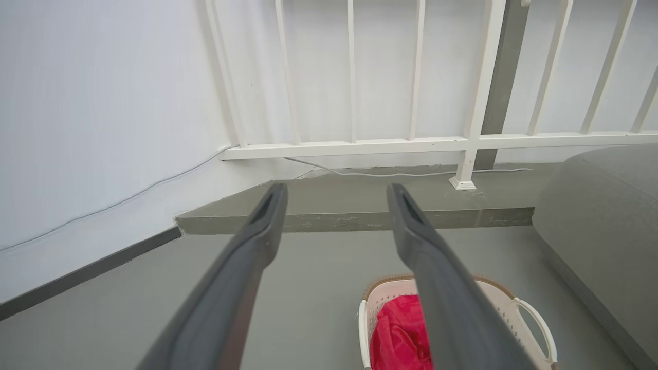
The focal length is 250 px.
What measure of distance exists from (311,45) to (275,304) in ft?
2.829

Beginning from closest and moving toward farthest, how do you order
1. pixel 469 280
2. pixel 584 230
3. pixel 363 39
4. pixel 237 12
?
pixel 469 280 → pixel 584 230 → pixel 237 12 → pixel 363 39

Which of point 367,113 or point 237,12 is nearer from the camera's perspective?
point 237,12

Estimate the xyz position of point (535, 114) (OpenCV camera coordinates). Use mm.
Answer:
(666, -198, 786)

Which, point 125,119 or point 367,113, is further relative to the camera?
point 367,113

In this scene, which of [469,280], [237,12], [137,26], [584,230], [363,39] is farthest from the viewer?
[363,39]

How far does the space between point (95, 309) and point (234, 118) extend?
0.649 m

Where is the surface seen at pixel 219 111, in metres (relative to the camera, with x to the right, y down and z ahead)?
(-0.355, -0.210, 0.812)

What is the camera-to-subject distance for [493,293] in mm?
466

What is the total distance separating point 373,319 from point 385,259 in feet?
0.842

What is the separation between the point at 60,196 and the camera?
0.618 meters

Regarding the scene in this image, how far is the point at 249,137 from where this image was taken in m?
0.903

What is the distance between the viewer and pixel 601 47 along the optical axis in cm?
74.3

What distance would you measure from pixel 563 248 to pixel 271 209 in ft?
2.375

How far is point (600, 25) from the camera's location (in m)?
0.716

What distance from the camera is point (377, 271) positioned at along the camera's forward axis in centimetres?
68.4

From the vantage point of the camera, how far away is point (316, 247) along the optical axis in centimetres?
78.1

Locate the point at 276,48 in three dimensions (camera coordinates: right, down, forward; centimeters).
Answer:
(-18.0, -43.9, 85.5)

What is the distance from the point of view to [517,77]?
0.900m

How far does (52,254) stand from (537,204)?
4.309 ft

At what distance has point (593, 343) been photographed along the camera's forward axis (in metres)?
0.466

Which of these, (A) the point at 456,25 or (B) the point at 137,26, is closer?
(B) the point at 137,26

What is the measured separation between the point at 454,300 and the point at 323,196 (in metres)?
0.841
